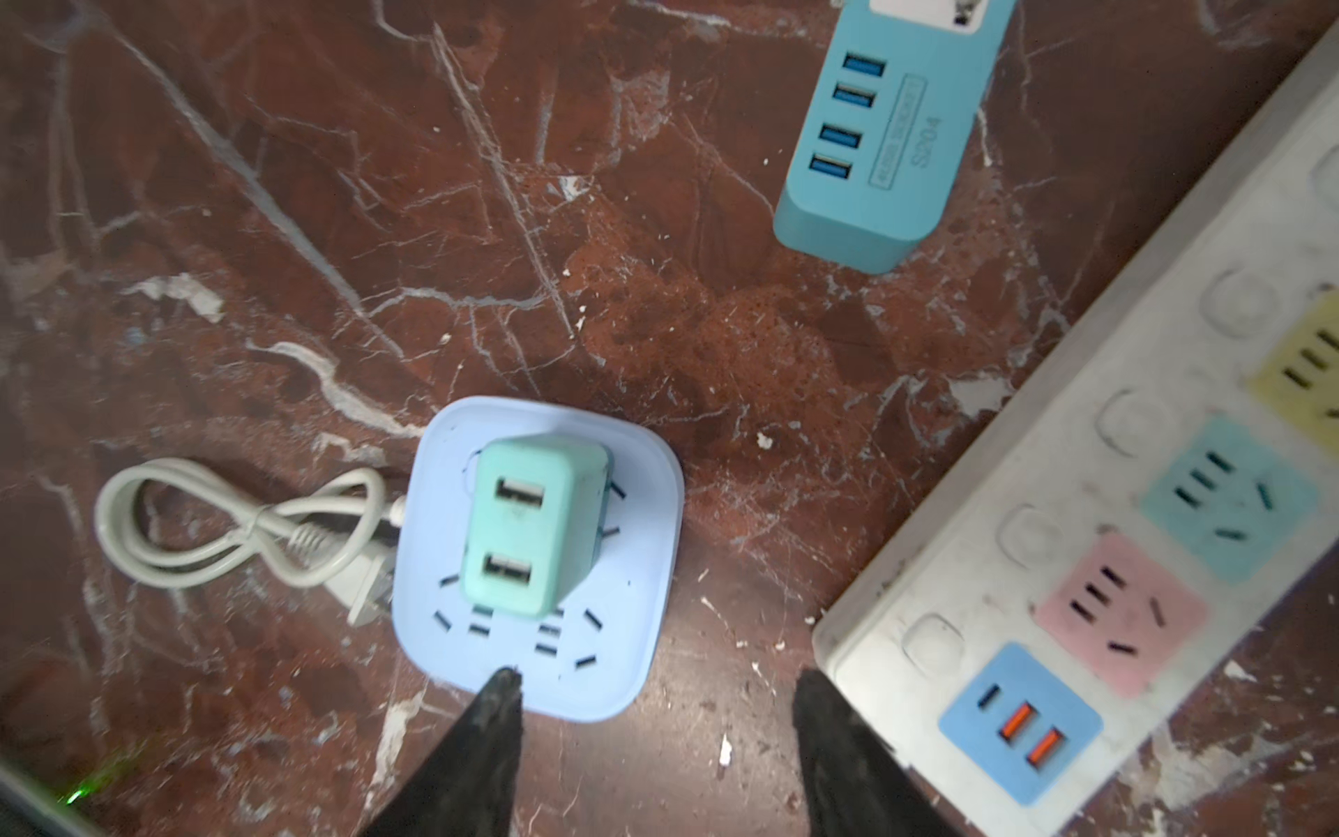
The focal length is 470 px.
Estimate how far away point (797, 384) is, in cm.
18.1
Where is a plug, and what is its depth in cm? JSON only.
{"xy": [541, 478], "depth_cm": 11.8}
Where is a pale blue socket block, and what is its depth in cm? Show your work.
Position in the image: (1015, 681)
Opposite edges: (980, 767), (1060, 680)
Size in pixels = √((1060 − 980)² + (767 − 680)²) = 118 px
Actual size ≈ 3.4 cm
Distance from the camera = focal length × actual size / size in pixels = 470 × 3.4 / 118 = 13.5 cm
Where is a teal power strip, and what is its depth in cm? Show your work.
Position in the image: (904, 77)
Opposite edges: (815, 94), (965, 145)
Size in pixels = √((965 − 815)² + (145 − 94)²) = 158 px
Actual size ≈ 4.8 cm
Distance from the camera = focal length × actual size / size in pixels = 470 × 4.8 / 158 = 14.3 cm
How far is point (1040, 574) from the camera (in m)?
0.142
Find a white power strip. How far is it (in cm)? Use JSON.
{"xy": [1090, 486], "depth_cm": 14.0}
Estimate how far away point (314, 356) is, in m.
0.211
